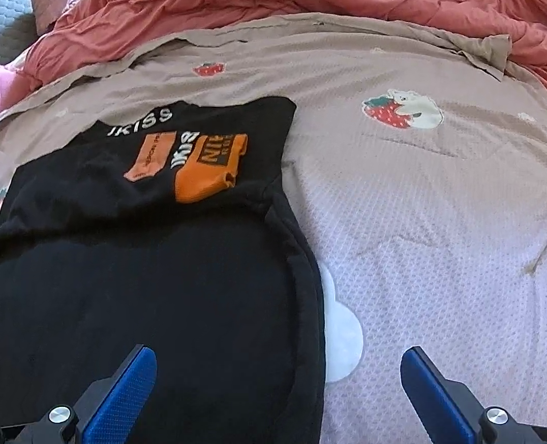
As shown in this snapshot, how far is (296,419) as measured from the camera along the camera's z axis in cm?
14.2

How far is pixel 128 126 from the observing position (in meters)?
0.377

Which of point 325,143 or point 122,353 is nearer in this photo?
point 122,353

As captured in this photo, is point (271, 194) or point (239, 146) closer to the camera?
point (271, 194)

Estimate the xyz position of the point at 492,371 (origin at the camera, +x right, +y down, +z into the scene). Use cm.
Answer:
(14.4, 9.1, 14.8)

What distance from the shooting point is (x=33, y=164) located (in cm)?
33.5

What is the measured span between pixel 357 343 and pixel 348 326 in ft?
0.042

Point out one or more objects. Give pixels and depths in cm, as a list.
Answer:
- bedspread [459,235]: 21.8 cm
- shirt [139,296]: 21.1 cm

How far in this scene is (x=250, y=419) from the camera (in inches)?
5.92

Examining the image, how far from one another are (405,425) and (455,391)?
3.87 inches

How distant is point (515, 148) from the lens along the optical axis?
283 millimetres

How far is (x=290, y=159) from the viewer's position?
0.300 meters

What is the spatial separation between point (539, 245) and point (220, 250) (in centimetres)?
27.7

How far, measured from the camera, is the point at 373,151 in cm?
29.3

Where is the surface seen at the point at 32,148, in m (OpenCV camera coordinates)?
(-0.420, -0.147, 0.420)

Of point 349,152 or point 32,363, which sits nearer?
point 32,363

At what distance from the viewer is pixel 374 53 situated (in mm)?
459

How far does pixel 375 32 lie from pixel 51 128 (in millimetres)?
609
